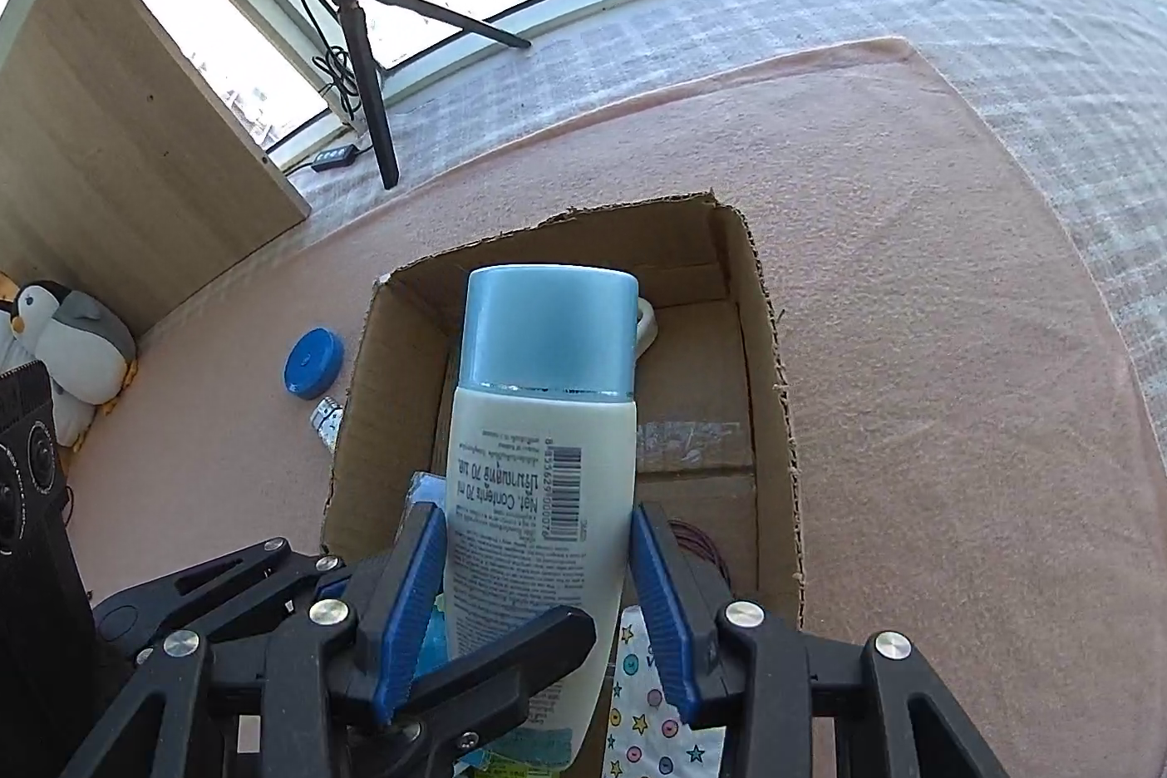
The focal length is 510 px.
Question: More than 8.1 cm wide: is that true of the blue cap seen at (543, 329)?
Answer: no

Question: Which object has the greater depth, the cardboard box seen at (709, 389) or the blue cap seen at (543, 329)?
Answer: the cardboard box

